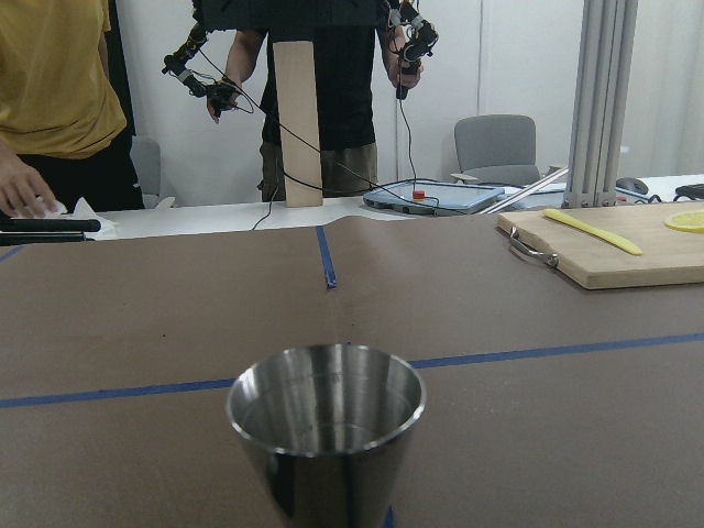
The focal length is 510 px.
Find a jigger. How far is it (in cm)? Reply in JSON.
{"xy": [327, 429], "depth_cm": 15.2}
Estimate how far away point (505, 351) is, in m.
0.372
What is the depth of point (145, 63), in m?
2.319
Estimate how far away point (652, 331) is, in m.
0.392
